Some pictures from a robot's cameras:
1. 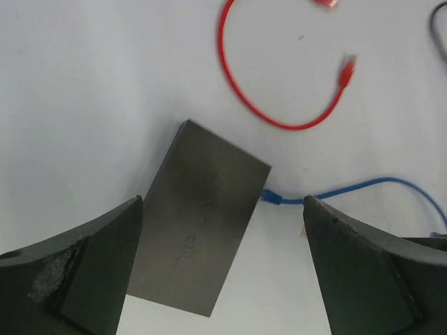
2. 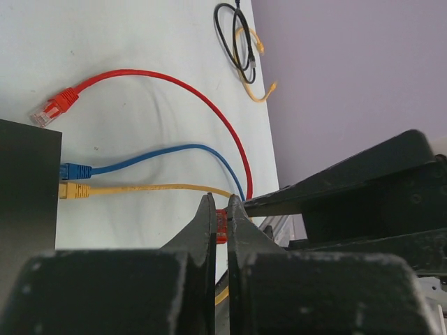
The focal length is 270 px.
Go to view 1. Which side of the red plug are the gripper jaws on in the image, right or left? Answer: left
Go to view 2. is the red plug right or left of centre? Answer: left
